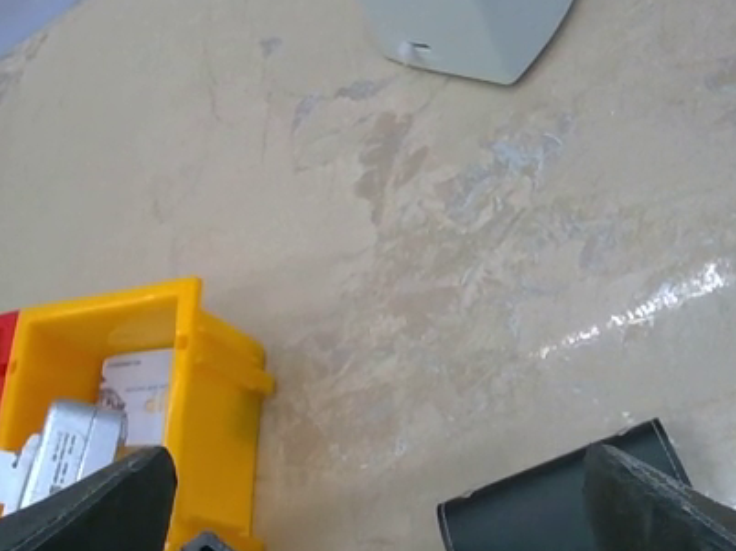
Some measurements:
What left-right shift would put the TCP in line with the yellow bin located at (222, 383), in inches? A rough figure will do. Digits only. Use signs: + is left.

3

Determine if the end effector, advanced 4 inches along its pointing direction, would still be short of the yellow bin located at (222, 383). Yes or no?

yes

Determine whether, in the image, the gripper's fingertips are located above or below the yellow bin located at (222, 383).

below

